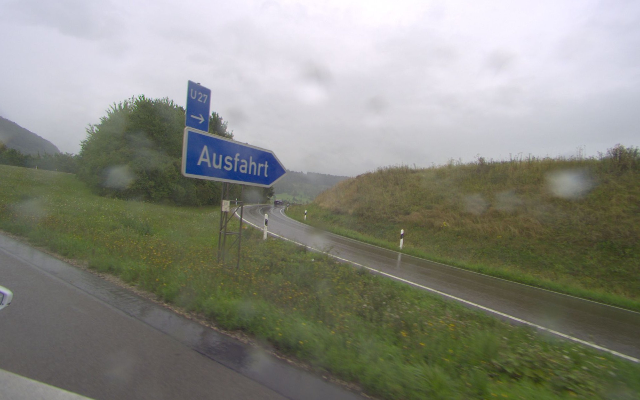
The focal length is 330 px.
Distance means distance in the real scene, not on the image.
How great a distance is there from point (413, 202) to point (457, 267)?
12894 mm

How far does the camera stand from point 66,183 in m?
39.1

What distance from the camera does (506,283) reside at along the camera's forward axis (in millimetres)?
12156

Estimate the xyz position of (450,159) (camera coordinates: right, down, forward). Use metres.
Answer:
(11.89, -4.41, 30.20)

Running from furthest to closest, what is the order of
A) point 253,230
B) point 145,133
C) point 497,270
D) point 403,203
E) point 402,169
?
point 402,169
point 403,203
point 253,230
point 497,270
point 145,133

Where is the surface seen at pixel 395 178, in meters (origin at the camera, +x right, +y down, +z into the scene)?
(7.89, -3.17, 35.23)

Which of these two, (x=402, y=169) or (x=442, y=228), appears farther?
(x=402, y=169)

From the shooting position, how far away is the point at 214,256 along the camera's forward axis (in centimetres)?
921

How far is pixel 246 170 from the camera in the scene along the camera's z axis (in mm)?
7907

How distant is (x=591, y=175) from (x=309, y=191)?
1816cm

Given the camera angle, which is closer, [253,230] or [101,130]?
[253,230]

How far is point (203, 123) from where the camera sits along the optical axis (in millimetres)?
6842

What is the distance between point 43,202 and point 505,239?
24.0 metres

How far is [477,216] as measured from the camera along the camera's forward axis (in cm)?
1960

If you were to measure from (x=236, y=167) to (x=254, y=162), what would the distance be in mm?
627

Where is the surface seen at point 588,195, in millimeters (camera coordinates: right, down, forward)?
(13923, -676, 17141)

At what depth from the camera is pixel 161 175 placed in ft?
21.5

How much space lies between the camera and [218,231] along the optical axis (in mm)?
15735

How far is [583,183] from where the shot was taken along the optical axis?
1822 cm

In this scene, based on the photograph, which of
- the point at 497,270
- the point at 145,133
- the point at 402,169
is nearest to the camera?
the point at 145,133

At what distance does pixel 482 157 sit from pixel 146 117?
26.2 meters

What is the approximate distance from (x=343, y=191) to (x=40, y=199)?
101 ft
